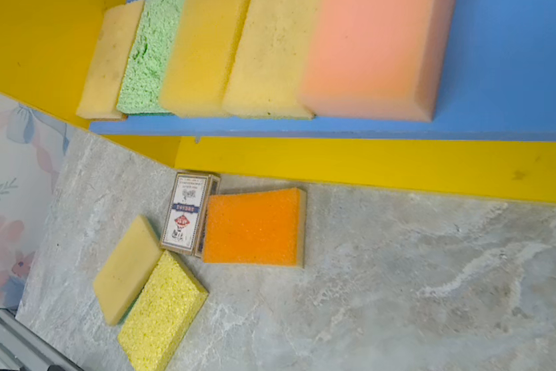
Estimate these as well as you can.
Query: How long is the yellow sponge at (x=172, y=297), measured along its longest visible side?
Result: 12 cm
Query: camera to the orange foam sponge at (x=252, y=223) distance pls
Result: 46 cm
